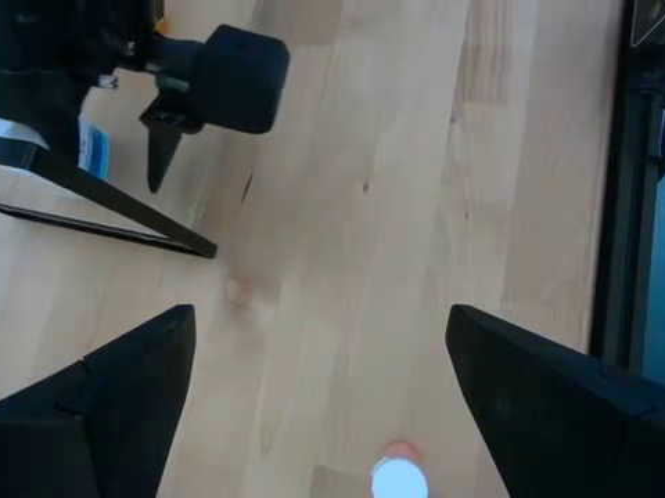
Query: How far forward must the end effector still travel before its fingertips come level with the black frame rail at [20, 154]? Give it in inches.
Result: Approximately 3 in.
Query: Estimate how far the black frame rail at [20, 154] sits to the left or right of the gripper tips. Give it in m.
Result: For the black frame rail at [20, 154]: 0.11 m left.
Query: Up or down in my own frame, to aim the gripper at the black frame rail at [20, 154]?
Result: To aim directly at the black frame rail at [20, 154], the end effector must shift, in its own frame, up.
